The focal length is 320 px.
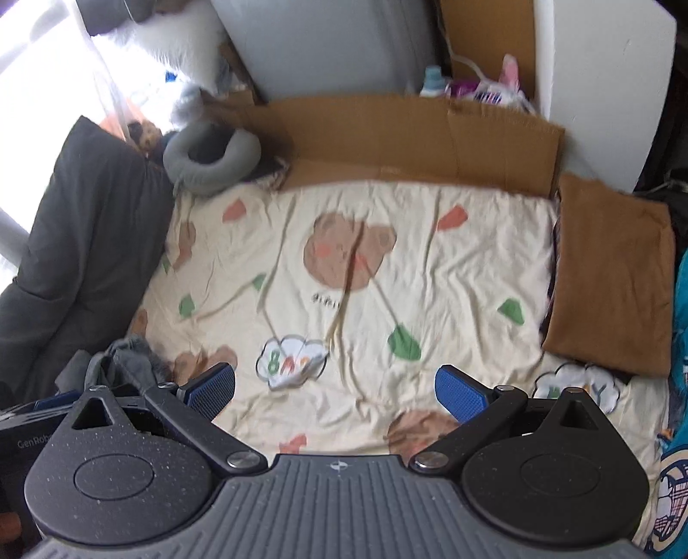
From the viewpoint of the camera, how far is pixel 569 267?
395 millimetres

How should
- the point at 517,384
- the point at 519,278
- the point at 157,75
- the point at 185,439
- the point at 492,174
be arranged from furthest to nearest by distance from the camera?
the point at 157,75 > the point at 492,174 > the point at 519,278 > the point at 517,384 > the point at 185,439

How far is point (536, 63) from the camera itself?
1.767 feet

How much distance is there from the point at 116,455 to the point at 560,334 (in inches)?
20.54

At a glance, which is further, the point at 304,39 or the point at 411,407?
the point at 304,39

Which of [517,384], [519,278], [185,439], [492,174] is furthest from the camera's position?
[492,174]

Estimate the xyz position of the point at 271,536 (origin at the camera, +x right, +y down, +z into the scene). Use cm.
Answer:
(-1.0, 3.7, 3.5)

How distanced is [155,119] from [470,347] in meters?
1.064

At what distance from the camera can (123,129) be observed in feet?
2.282

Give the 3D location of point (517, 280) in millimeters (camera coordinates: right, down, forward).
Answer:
(325, -12, 518)

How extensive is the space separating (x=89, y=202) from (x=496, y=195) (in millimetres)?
994

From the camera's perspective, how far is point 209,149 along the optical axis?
0.804 metres

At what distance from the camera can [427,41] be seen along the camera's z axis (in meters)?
0.607

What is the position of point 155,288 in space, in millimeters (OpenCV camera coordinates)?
(-526, 6, 797)

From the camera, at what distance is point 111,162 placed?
0.646 metres

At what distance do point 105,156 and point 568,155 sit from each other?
3.617 feet

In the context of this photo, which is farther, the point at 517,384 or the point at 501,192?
the point at 501,192

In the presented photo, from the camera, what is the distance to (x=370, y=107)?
2.096ft

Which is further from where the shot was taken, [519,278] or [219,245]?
[219,245]

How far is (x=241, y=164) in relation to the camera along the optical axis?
792mm

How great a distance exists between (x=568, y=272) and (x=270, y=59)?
811mm

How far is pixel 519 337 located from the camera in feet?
1.547

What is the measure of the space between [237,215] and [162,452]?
0.797 m
